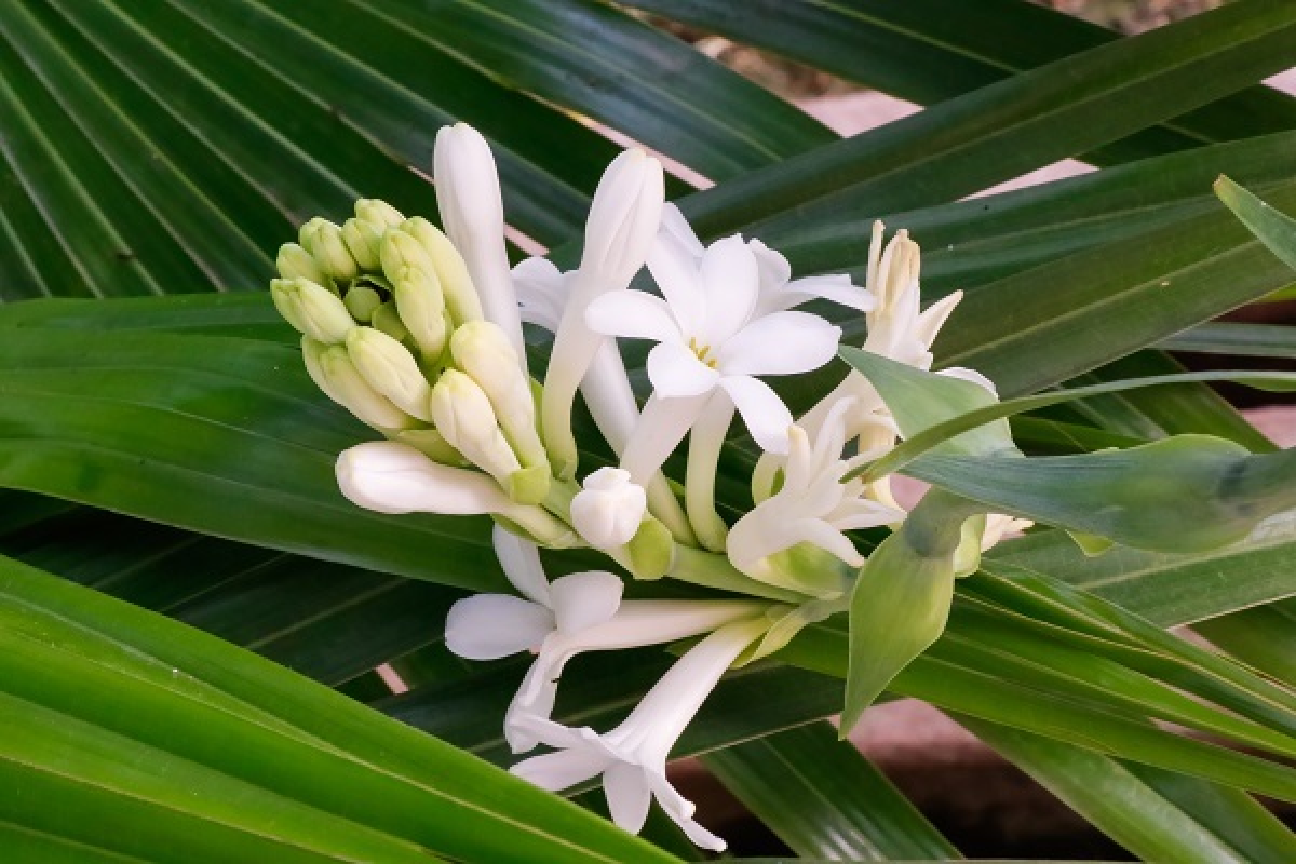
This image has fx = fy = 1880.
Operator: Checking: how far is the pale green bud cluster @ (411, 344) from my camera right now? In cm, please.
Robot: 31.1
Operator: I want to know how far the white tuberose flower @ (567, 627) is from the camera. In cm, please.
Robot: 32.4
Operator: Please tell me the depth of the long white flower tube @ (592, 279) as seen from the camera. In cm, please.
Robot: 32.3
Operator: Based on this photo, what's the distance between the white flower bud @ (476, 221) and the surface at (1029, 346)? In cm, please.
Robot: 12.7
